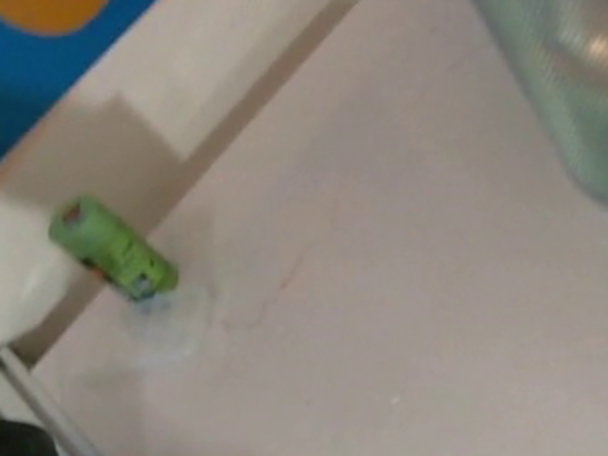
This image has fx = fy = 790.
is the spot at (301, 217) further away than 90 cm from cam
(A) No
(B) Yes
A
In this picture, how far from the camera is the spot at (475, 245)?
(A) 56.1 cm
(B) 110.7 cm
A
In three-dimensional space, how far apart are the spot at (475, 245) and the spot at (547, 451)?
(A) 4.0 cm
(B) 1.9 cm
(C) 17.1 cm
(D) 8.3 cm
C
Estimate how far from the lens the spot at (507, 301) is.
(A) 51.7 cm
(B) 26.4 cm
A
